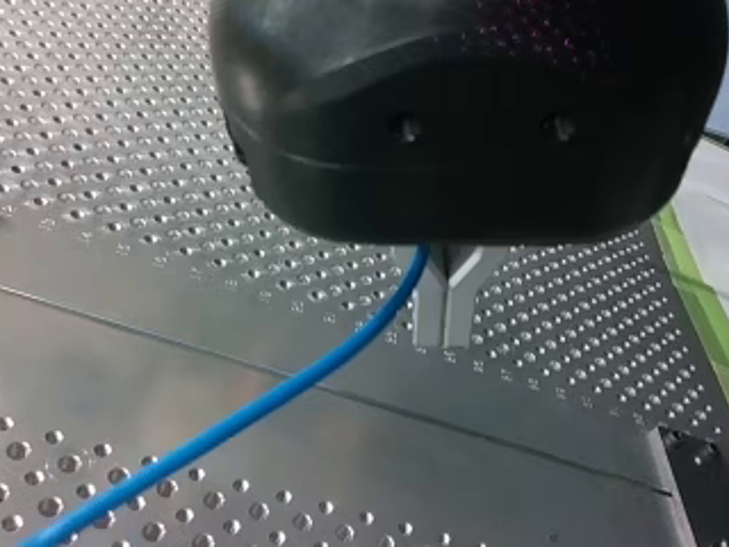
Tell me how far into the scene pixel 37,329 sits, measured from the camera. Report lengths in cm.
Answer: about 32.7 cm
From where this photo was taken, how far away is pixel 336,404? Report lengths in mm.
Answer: about 362 mm
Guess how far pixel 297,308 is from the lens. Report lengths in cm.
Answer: about 40.5 cm
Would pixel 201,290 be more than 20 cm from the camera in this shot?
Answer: yes
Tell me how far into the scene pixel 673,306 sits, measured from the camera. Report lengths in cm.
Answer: about 58.5 cm
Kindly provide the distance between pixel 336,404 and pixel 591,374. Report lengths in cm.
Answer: about 20.1 cm
